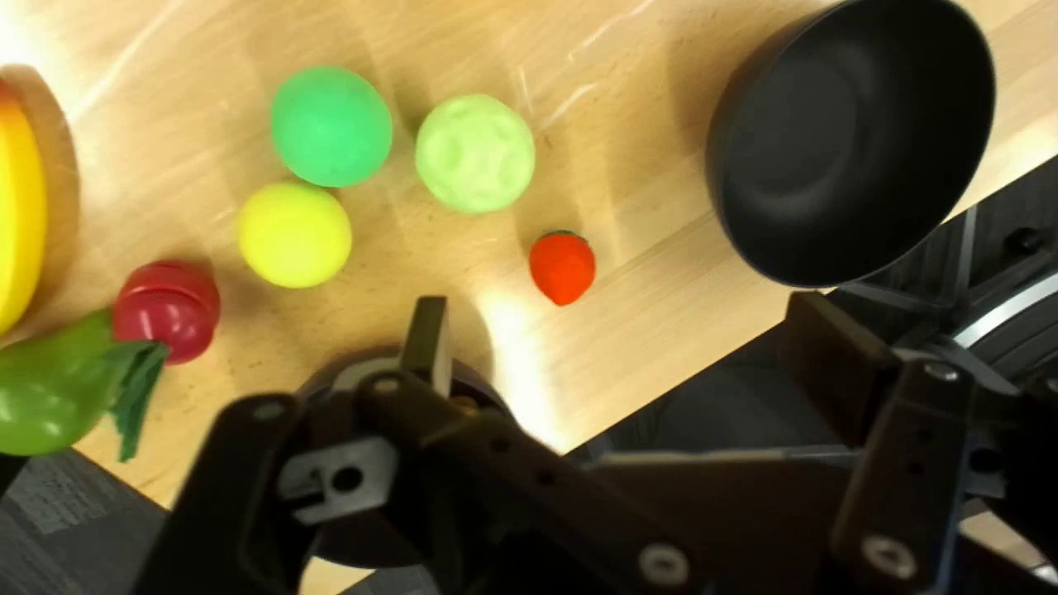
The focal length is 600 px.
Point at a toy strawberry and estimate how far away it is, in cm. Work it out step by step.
Position in the image: (561, 268)
Endpoints: (539, 238), (585, 291)
Size in pixels = √((585 − 539)² + (291 − 238)²) = 70 px
True size ≈ 4.4 cm
Distance = focal length × true size / size in pixels = 600 × 4.4 / 70 = 37.7 cm
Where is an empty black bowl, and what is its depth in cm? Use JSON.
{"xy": [855, 140], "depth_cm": 39.6}
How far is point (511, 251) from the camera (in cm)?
40.2
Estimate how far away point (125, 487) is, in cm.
144.5
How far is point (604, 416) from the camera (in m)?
0.480
